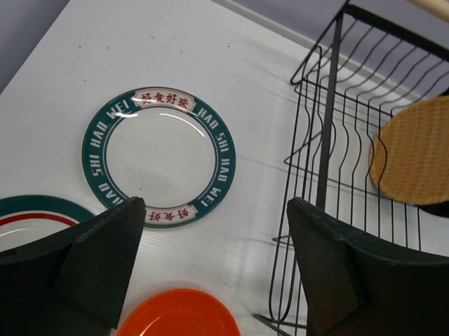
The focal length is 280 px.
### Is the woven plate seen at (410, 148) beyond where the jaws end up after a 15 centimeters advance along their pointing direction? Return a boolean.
True

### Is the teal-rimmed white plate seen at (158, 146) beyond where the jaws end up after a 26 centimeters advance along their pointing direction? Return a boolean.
False

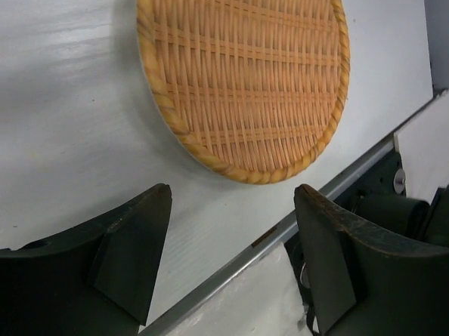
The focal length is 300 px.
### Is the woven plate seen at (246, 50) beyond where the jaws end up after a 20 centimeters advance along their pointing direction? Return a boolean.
False

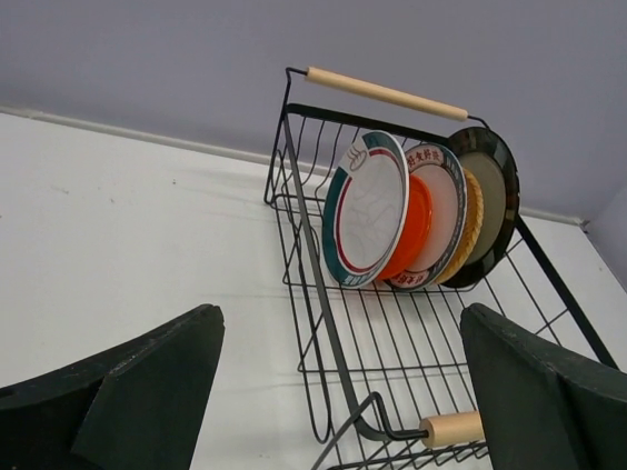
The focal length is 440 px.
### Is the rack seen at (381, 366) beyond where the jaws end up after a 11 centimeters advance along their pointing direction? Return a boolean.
True

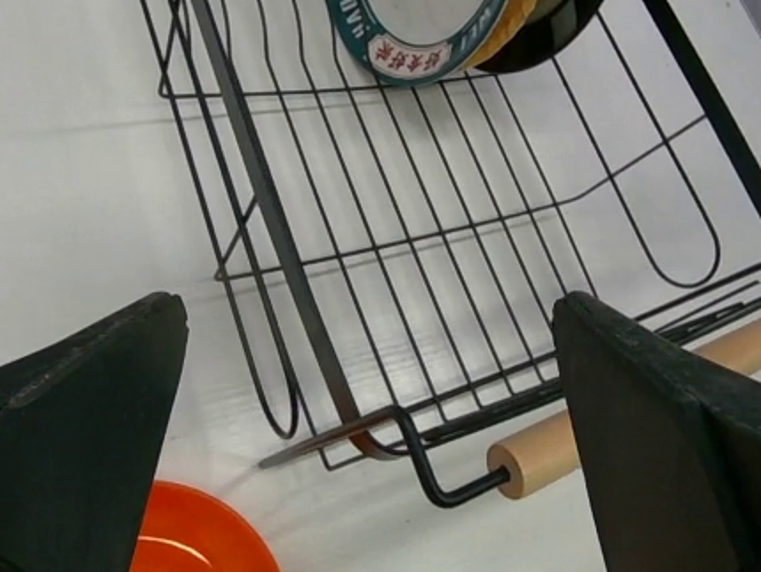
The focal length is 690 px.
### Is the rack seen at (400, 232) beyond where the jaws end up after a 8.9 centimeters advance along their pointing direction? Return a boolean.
True

